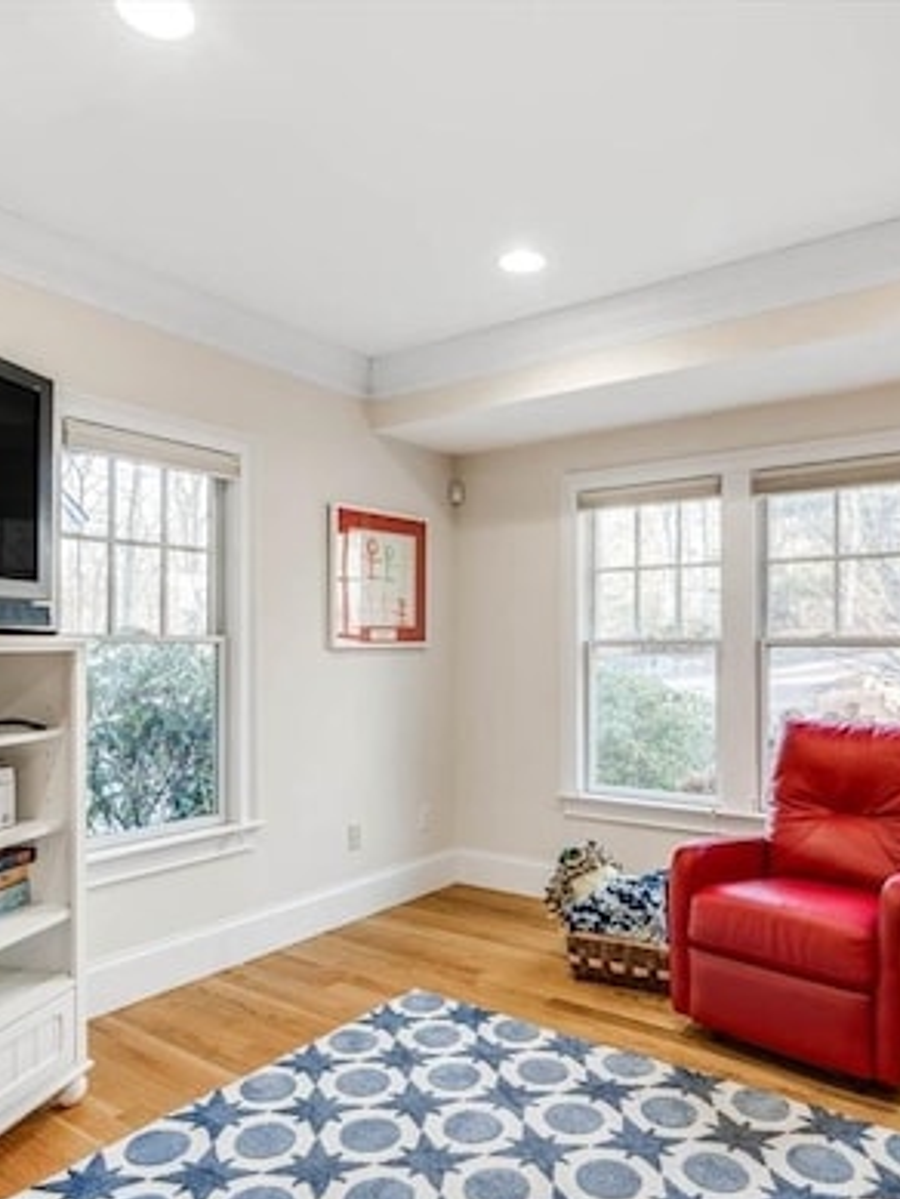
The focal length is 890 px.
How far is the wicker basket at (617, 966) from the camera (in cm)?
323.4
